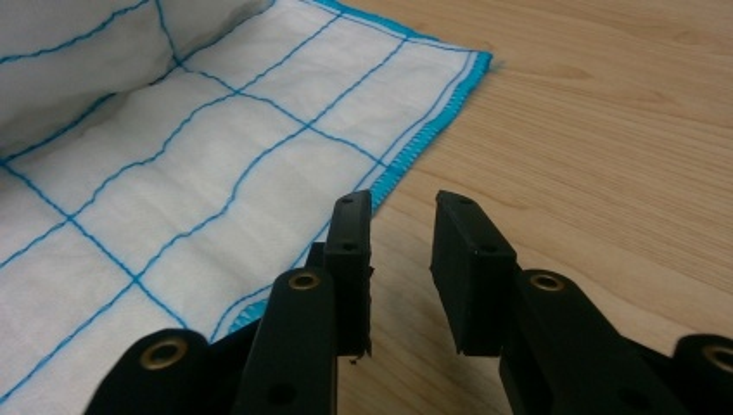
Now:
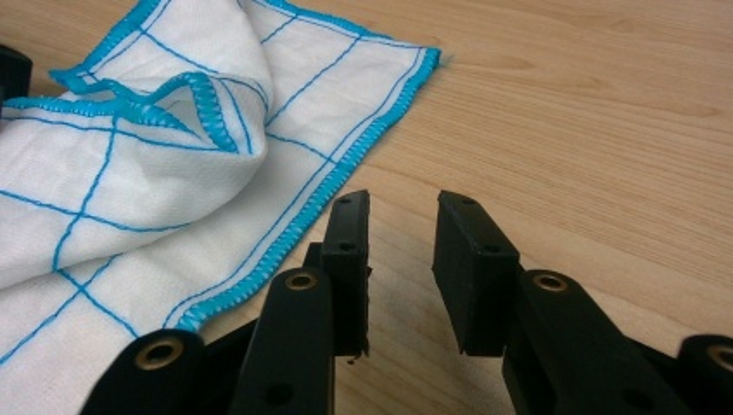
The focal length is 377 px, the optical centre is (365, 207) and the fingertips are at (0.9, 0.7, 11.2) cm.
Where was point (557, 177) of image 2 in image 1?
[618, 194]
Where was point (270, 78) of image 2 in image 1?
[317, 76]
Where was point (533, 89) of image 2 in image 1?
[591, 100]
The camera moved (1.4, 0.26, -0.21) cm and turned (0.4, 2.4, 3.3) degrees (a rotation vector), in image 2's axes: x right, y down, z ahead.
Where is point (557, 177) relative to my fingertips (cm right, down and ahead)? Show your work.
In image 1: (618, 194)
Lens distortion: small
With the camera's turn undone = (618, 194) rotated by (-0.4, -2.4, -3.3) degrees = (595, 183)
Shift in x = 595 - 557 = 38 px
Pixels from centre = 595 - 365 = 230 px
Depth = (focal length * move right - pixels from centre * move ahead) / shift = (377 * 1.4 - 230 * (-0.21)) / 38 = (527.8 - (-48.3)) / 38 = 576.1 / 38 = 15.2 cm
Right of the camera = (x - centre x) * depth / focal length = (557 - 365) * 15.2 / 377 = 7.7 cm
Down from the camera = (y - centre y) * depth / focal length = (177 - 207) * 15.2 / 377 = -1.2 cm
From the fingertips = (right, down, depth) - fingertips = (7.7, -1.2, 15.2) - (0.9, 0.7, 11.2) = (6.8, -1.9, 4.0) cm
Would closing now pinch that exact spot? no
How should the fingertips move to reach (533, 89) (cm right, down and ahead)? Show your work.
In image 1: (591, 100)
Lens distortion: small
With the camera's turn undone = (591, 100) rotated by (-0.4, -2.4, -3.3) degrees = (563, 93)
Shift in x = 563 - 533 = 30 px
Pixels from centre = 563 - 365 = 198 px
Depth = (focal length * move right - pixels from centre * move ahead) / shift = (377 * 1.4 - 198 * (-0.21)) / 30 = (527.8 - (-41.58)) / 30 = 569.38 / 30 = 19.0 cm
Right of the camera = (x - centre x) * depth / focal length = (533 - 365) * 19.0 / 377 = 8.5 cm
Down from the camera = (y - centre y) * depth / focal length = (89 - 207) * 19.0 / 377 = -5.9 cm
From the fingertips = (right, down, depth) - fingertips = (8.5, -5.9, 19.0) - (0.9, 0.7, 11.2) = (7.6, -6.6, 7.8) cm
Would closing now pinch that exact spot? no
